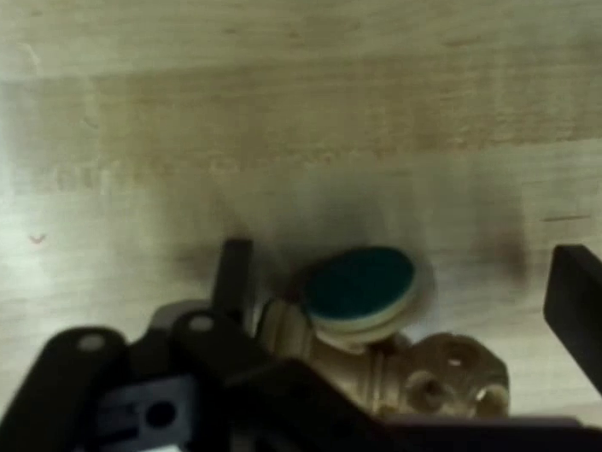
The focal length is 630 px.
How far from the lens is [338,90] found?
0.15 metres

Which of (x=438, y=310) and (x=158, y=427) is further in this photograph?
(x=438, y=310)

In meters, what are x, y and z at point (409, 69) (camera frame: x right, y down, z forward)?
(0.026, -0.038, 0.150)

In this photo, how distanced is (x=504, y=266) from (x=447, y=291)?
1.7cm

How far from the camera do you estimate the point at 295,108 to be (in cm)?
14.9

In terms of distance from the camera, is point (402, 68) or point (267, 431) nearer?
point (267, 431)

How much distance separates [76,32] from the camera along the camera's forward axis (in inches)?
5.43

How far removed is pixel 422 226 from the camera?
16.2cm

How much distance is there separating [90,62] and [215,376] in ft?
0.26

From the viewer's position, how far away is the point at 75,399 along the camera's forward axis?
0.311 feet

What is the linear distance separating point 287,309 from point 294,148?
0.04 metres

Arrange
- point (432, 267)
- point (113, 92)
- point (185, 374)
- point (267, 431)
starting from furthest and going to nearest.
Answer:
point (432, 267), point (113, 92), point (185, 374), point (267, 431)

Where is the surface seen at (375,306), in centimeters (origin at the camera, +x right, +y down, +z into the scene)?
(1.8, 1.9, 15.0)

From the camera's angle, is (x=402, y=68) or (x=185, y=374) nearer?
(x=185, y=374)

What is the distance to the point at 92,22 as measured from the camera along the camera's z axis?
0.14 m

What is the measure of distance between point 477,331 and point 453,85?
0.07m

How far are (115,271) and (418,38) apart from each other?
9.3cm

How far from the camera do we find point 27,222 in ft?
0.49

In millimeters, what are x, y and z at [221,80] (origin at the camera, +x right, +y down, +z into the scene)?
(-19, -34, 145)

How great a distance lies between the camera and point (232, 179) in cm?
15.2

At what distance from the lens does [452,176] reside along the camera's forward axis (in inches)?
6.26

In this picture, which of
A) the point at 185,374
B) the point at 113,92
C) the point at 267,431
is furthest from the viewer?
the point at 113,92
